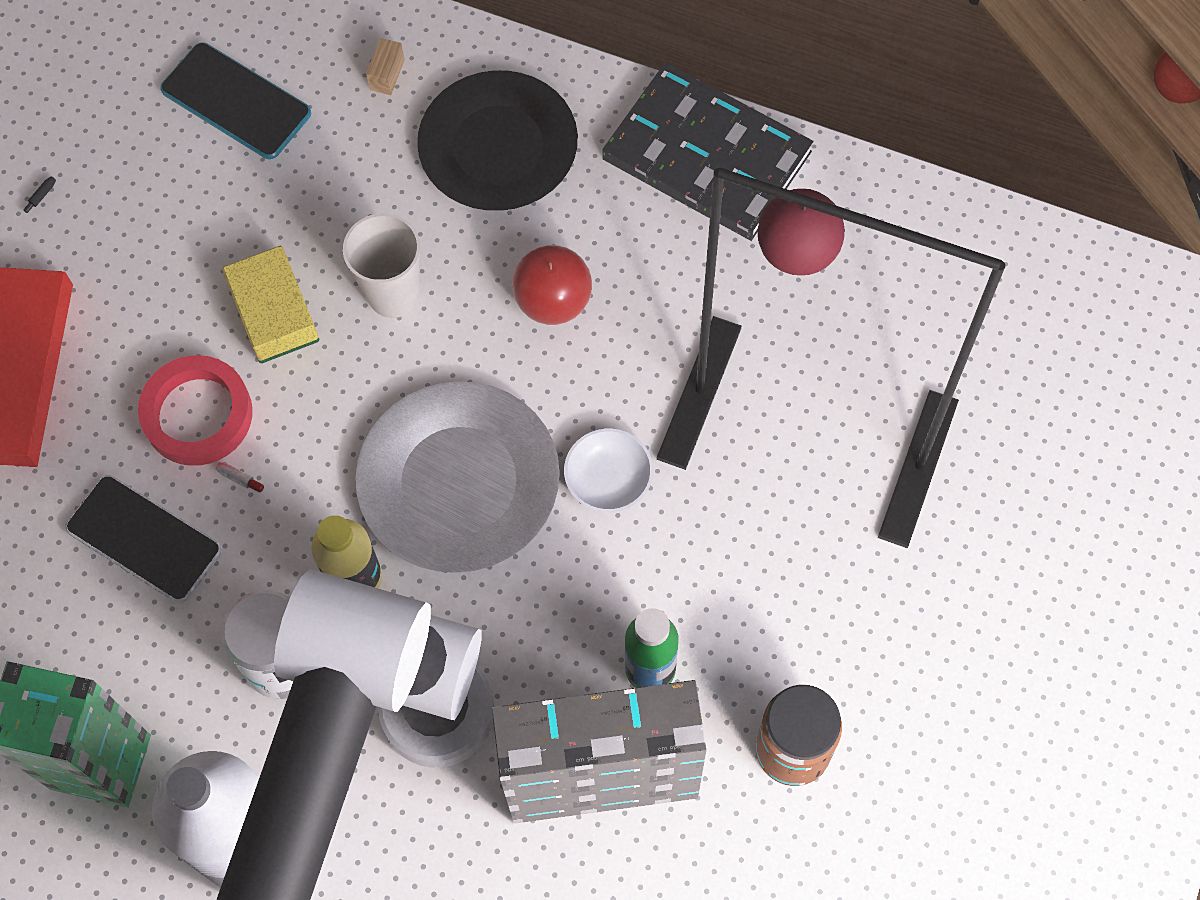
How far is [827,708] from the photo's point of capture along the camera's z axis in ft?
5.386

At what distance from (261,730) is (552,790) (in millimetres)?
312

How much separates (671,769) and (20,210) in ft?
2.975

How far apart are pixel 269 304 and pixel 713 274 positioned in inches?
19.34

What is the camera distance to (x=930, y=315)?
190.4cm

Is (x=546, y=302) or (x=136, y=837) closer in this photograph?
(x=136, y=837)

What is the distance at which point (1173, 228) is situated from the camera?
8.775ft

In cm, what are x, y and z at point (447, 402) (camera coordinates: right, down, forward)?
(-14.8, -4.6, 186.3)

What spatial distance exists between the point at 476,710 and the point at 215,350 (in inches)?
18.21

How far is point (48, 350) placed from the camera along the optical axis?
186.9 cm

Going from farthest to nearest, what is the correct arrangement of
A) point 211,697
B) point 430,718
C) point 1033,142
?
point 1033,142 → point 211,697 → point 430,718

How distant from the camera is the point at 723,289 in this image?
1.917 meters

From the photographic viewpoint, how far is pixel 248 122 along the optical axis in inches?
78.16

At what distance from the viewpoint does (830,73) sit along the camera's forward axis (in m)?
2.780

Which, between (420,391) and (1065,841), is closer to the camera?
(1065,841)

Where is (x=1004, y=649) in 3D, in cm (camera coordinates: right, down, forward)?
(37.6, 18.5, 178.0)

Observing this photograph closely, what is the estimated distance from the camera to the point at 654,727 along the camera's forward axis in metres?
1.548
